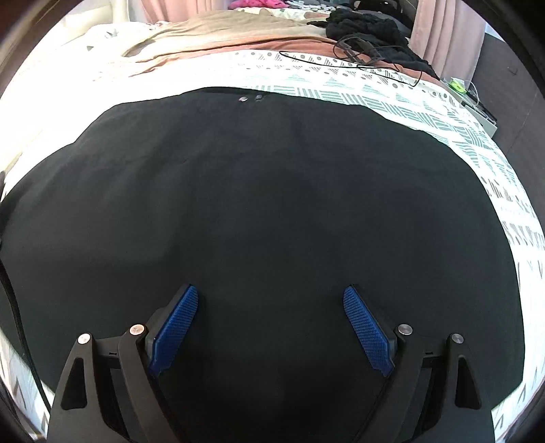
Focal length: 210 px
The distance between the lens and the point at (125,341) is 65 mm.
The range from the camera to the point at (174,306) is 101 mm.
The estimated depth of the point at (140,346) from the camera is 67 mm.
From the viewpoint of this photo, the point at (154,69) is 557 mm away.
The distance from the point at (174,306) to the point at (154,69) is 902 mm.
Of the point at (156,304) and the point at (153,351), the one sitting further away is the point at (156,304).
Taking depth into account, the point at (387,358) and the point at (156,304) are 138 mm apart.
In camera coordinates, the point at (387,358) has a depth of 66 mm.
